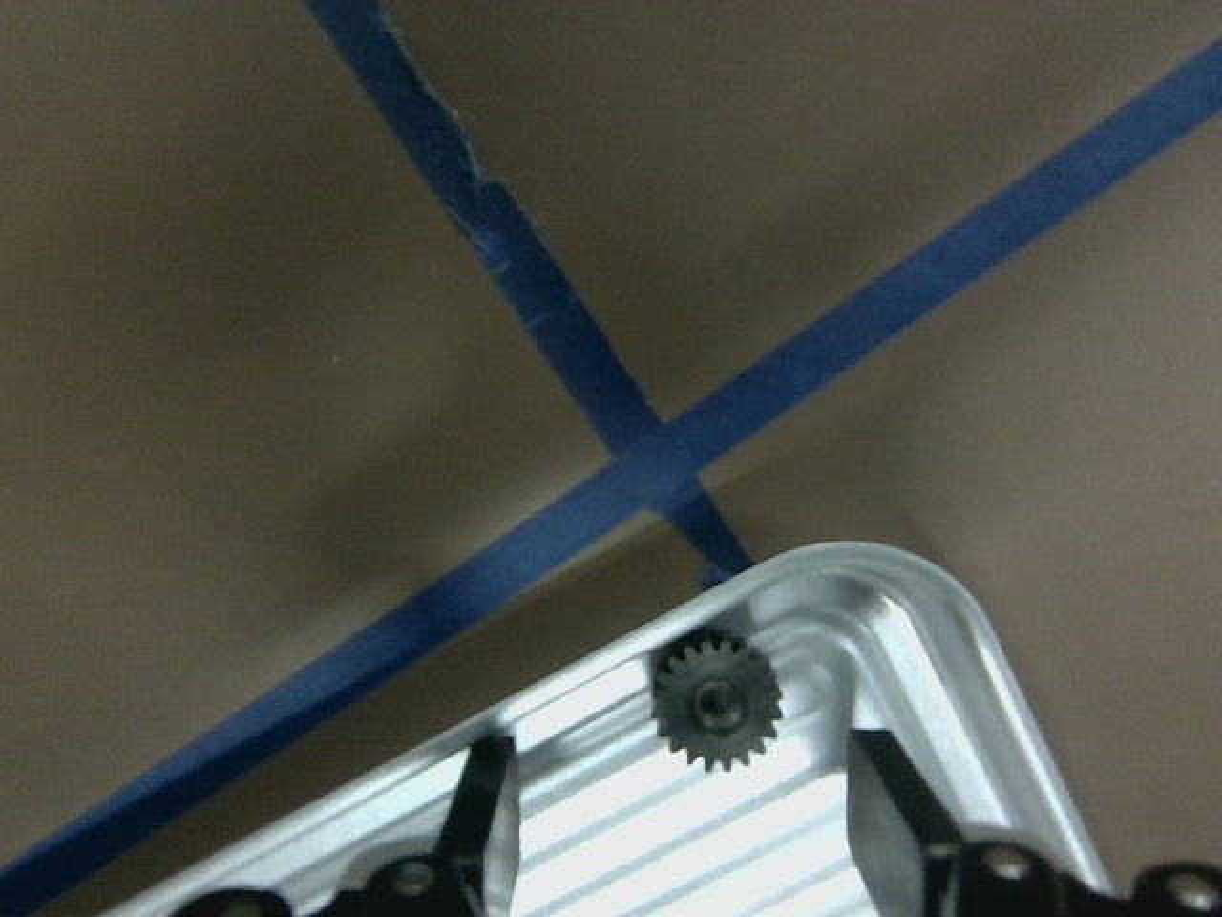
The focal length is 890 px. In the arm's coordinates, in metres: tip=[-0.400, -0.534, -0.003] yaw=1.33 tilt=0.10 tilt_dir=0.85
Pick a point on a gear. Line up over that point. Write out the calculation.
Gear: at (715, 686)
Spot straight below the gripper: (676, 765)
Offset right in the picture: about 0.005 m
Offset up in the picture: about 0.020 m
Picture right, in the arm's axes = (cos(yaw), sin(yaw)) = (cos(1.33), sin(1.33)) = (0.238, 0.971)
Picture up, in the arm's axes = (-sin(yaw), cos(yaw)) = (-0.971, 0.238)
Move = offset right * picture right + offset up * picture up = 0.005 * (0.238, 0.971) + 0.020 * (-0.971, 0.238) = (-0.018, 0.010) m
New position = tip + move = (-0.400, -0.534) + (-0.018, 0.010) = (-0.418, -0.524) m
Length of the move = sqrt((-0.018)^2 + 0.010^2) = 0.021 m
Lined up to begin with (within 0.02 m)? 0.021 >= 0.02, so no
